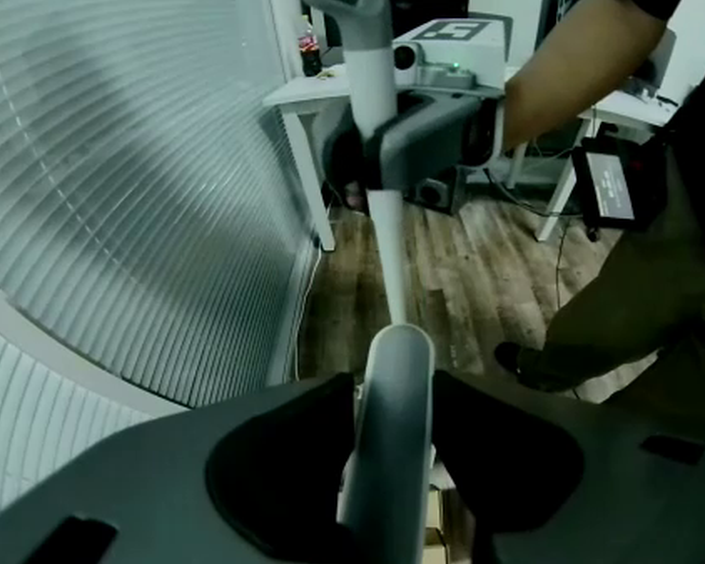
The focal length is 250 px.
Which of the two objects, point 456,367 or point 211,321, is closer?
point 211,321

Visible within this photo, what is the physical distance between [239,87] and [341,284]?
82.2cm

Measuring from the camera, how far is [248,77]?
629 mm

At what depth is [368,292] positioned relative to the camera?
1.06 m

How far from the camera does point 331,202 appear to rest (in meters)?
1.45

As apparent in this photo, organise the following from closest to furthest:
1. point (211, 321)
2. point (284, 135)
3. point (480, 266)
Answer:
point (211, 321) < point (284, 135) < point (480, 266)

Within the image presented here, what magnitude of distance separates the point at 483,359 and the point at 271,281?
80.8 centimetres

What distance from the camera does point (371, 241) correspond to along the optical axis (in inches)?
48.57

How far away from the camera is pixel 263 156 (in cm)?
79.0

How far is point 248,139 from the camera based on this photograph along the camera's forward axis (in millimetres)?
691

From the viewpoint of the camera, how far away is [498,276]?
39.43 inches

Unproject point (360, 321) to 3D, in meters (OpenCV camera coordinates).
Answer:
(0.028, 0.155, 0.993)

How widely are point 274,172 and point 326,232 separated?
358 millimetres

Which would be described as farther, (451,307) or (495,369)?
(451,307)

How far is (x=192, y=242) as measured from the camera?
20.30 inches

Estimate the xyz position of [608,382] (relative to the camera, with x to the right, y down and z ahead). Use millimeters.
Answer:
(952, 422, 643)

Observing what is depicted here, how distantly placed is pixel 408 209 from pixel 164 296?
1200 mm

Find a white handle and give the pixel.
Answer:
(393,454)
